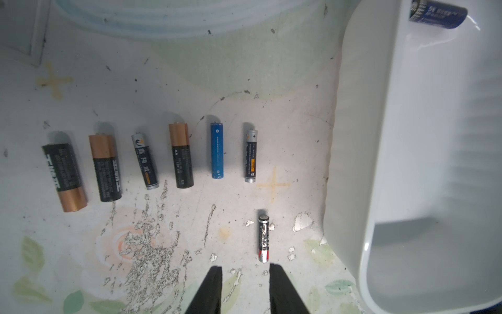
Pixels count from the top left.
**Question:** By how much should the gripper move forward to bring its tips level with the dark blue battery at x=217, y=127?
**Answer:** roughly 7.5 centimetres

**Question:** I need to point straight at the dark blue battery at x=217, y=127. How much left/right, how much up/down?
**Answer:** 2.4 centimetres left and 4.9 centimetres up

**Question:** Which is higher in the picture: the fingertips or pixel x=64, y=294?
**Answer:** the fingertips

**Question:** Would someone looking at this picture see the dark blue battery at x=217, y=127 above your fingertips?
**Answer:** yes

